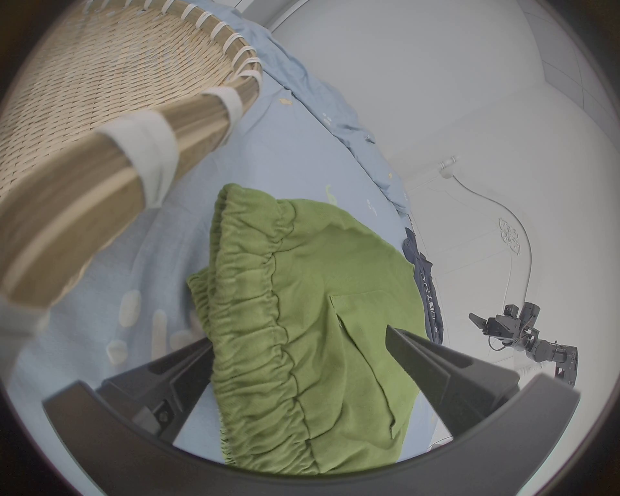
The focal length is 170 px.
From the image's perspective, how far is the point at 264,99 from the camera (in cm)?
20.5

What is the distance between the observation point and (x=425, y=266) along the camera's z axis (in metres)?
0.658

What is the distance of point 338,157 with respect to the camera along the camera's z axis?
34.9 cm

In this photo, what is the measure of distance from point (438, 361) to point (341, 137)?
540mm

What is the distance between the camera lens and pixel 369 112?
45.05 inches

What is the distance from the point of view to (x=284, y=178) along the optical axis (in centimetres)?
16.6

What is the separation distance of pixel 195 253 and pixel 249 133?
0.145m

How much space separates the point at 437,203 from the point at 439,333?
831mm

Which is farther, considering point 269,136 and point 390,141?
point 390,141

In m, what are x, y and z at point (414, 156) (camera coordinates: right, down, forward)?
(0.983, -0.866, 1.291)

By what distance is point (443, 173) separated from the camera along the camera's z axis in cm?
96.8

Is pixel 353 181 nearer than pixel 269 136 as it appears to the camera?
No

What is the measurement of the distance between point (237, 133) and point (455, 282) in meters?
1.097

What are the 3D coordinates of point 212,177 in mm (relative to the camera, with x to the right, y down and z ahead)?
(-68, -50, 103)

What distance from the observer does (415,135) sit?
1271 millimetres

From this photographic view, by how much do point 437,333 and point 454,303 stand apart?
0.291 metres

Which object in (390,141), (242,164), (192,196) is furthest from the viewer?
(390,141)

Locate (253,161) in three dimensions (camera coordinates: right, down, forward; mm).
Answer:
(-52, -80, 140)

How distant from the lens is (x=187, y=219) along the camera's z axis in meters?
0.081

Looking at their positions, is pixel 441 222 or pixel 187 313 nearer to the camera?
pixel 187 313

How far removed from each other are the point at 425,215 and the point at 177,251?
1280 millimetres

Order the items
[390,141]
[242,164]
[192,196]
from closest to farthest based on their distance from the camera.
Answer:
[192,196] → [242,164] → [390,141]

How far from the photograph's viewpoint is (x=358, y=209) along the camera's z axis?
30.8 cm
